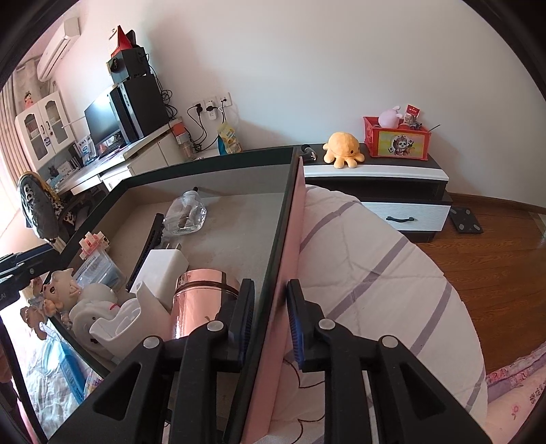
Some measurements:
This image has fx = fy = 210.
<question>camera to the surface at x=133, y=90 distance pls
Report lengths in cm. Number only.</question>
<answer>76.0</answer>
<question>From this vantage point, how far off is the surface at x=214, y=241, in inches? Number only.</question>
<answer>8.1</answer>
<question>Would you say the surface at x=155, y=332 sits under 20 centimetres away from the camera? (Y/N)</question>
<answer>Y</answer>
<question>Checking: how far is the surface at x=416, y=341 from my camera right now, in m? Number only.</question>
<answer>0.098</answer>
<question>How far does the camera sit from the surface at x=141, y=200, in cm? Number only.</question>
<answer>29.5</answer>
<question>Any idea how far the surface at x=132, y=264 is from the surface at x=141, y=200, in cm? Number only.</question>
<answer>13.8</answer>
